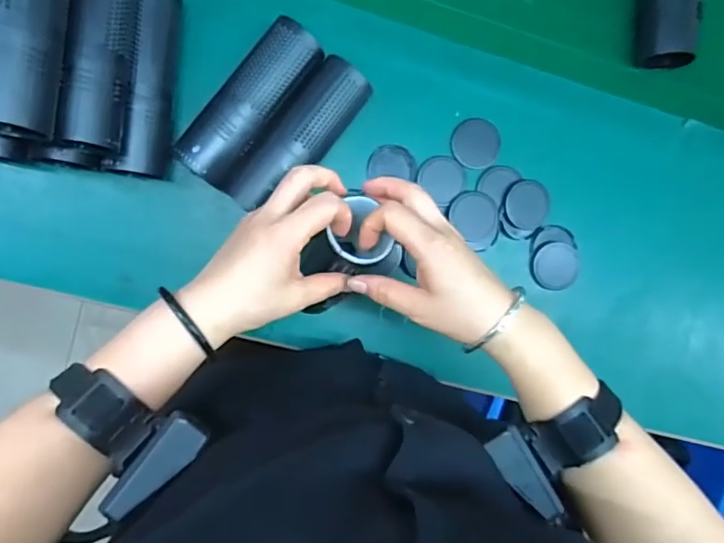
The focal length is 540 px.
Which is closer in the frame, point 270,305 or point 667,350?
point 270,305

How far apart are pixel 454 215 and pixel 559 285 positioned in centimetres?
14.1

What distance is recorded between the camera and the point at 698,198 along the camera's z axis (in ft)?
1.998

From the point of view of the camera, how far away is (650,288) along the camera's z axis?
0.596 m

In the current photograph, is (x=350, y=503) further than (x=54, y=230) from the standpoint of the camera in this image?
No

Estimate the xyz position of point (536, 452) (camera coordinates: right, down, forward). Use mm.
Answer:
(116, 120, 355)

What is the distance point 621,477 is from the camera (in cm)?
33.8

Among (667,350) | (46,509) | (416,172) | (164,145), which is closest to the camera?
(46,509)

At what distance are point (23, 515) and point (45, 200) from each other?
1.036ft

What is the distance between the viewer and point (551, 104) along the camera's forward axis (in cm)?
58.9

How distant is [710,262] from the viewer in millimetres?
603

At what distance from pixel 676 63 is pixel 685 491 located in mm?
441

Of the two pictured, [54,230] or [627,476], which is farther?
[54,230]

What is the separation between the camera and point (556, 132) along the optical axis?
0.585 meters

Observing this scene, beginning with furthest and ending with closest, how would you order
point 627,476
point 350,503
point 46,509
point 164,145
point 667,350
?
1. point 667,350
2. point 164,145
3. point 627,476
4. point 46,509
5. point 350,503

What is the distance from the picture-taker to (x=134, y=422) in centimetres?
32.7

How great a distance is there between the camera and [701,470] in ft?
3.523

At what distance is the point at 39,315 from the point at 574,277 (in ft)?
3.973

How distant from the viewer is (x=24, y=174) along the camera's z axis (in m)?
0.508

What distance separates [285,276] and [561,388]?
0.195 meters

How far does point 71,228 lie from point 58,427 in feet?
0.892

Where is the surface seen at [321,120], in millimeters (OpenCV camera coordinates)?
(-36, -137, 490)

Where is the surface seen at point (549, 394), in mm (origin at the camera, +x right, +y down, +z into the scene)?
(122, 80, 348)
